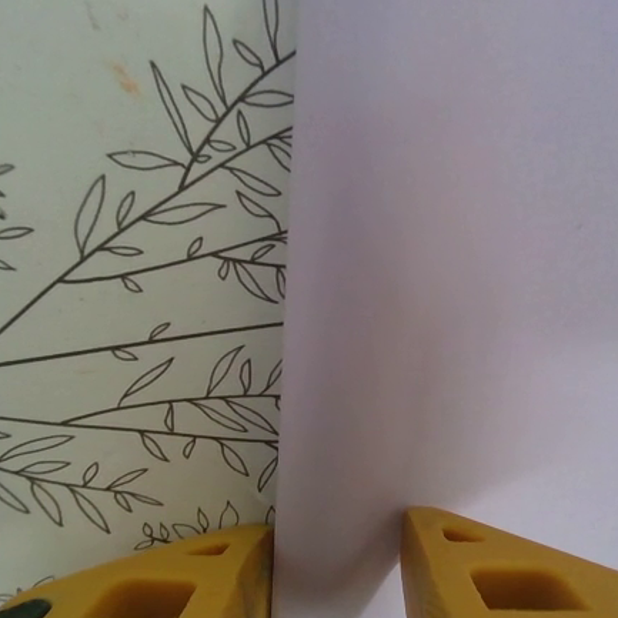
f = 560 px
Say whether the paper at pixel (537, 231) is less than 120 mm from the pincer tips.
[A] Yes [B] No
A

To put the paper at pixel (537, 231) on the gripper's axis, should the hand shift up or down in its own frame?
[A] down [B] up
B

